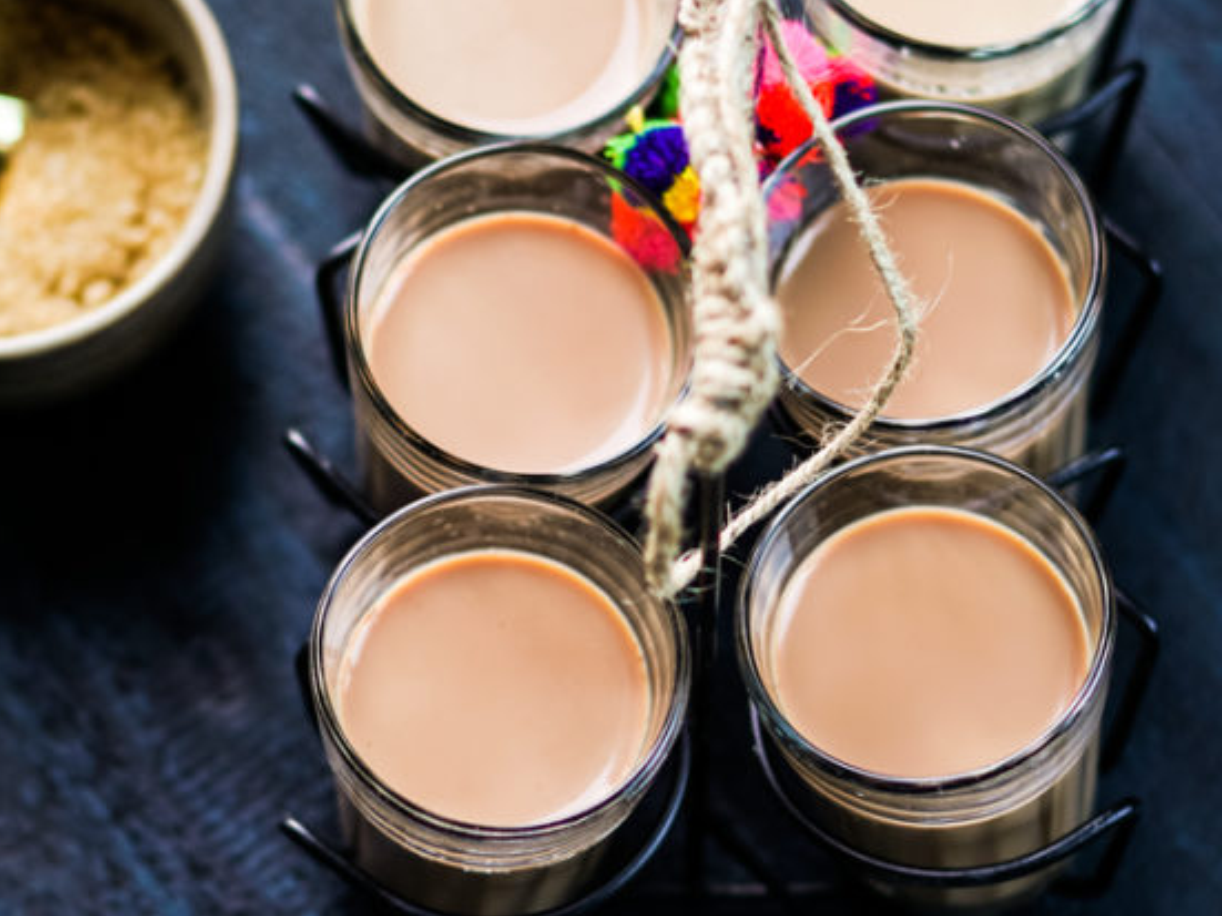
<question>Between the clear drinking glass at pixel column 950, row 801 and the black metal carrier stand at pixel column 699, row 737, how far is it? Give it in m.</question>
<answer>about 0.059 metres</answer>
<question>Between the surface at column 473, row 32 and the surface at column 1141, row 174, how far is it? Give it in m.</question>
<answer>about 0.142 metres</answer>
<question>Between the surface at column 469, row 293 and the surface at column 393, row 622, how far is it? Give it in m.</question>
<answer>about 0.060 metres</answer>
